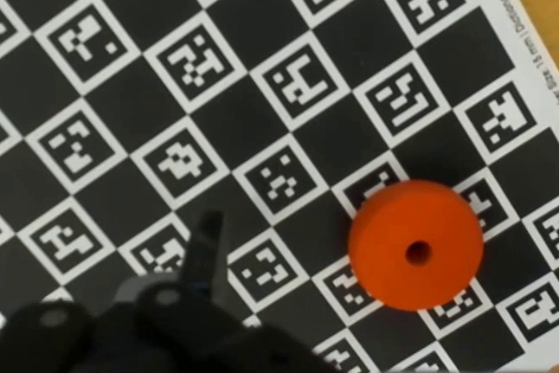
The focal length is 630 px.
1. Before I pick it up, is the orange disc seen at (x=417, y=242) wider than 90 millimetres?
no
